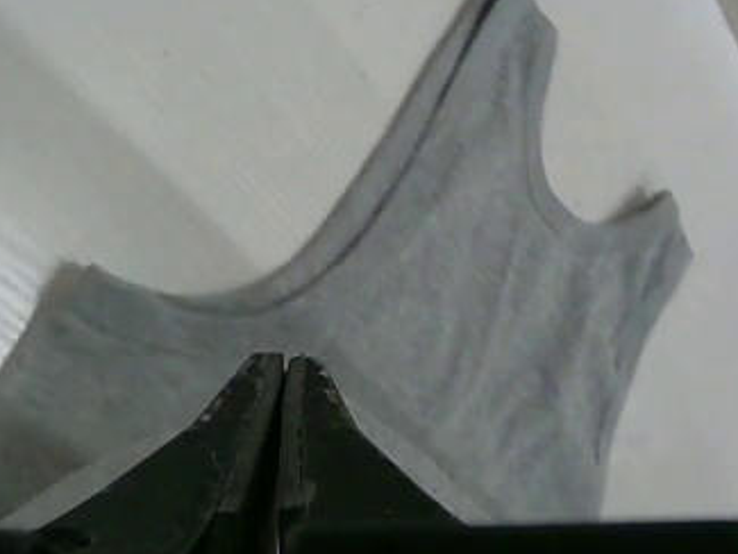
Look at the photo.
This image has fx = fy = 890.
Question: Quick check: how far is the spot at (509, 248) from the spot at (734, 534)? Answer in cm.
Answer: Approximately 37.9 cm

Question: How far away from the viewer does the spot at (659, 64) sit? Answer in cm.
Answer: Approximately 50.6 cm

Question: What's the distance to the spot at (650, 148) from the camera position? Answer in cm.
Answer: Approximately 49.7 cm

